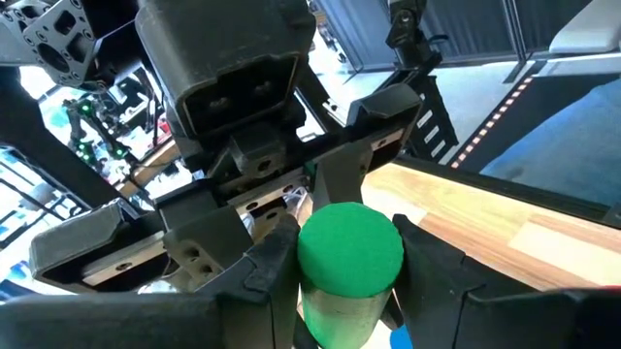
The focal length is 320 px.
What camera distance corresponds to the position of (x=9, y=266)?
2.552 meters

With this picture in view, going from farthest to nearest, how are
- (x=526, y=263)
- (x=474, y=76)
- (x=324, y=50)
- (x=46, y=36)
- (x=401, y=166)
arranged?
(x=324, y=50) > (x=474, y=76) > (x=401, y=166) > (x=526, y=263) > (x=46, y=36)

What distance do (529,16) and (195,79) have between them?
2.145 meters

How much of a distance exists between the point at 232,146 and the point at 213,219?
0.032 meters

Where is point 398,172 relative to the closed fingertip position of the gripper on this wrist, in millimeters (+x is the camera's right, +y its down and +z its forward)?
(116, -27, 359)

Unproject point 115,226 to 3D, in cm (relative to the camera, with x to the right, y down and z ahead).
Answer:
(-7.7, 1.9, 12.1)

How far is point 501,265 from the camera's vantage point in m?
0.292

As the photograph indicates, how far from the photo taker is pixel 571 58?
1.610 metres

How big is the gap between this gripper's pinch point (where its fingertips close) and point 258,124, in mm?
63

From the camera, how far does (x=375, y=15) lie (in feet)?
7.983

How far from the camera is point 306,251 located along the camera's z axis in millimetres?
86

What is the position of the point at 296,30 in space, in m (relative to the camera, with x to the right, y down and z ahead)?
(-0.006, -0.052, 0.111)

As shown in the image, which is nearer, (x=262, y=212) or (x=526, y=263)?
(x=262, y=212)

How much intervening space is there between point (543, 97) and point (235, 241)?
6.097 ft

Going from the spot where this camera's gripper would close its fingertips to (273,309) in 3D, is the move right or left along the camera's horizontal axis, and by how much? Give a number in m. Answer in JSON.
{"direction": "left", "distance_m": 0.018}

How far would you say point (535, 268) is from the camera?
0.898ft

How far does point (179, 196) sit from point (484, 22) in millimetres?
2254

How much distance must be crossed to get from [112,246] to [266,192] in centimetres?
6.7

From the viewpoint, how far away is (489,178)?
36.8 cm

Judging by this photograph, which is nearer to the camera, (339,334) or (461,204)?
(339,334)

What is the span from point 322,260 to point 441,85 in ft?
7.706

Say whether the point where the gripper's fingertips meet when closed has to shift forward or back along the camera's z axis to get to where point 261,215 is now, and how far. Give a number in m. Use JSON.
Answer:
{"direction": "forward", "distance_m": 0.050}

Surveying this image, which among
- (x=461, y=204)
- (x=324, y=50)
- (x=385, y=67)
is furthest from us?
(x=324, y=50)

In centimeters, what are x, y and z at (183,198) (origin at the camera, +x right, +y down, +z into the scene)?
(-5.4, 0.9, 13.1)

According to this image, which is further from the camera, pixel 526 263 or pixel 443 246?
pixel 526 263

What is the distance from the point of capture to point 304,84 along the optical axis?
51.6 centimetres

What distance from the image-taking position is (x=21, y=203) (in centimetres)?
282.3
